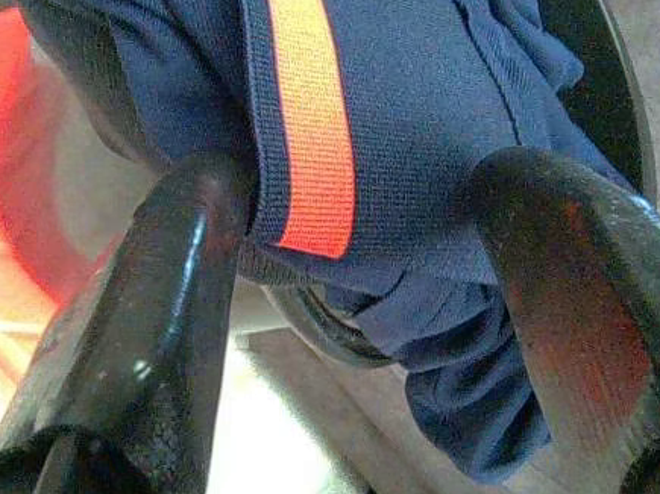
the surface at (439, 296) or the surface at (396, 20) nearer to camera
The surface at (396, 20)
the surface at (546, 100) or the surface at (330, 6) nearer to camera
The surface at (330, 6)
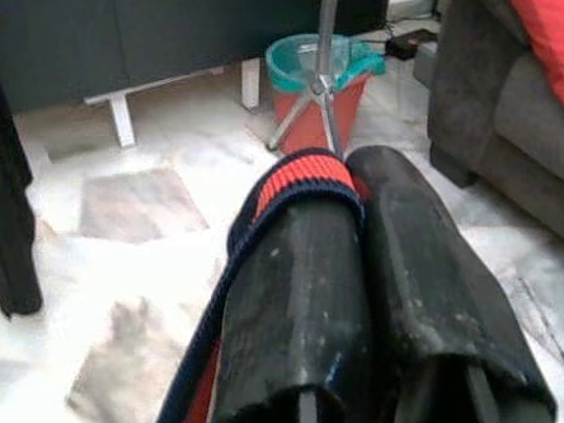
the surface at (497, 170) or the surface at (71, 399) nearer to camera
The surface at (71, 399)
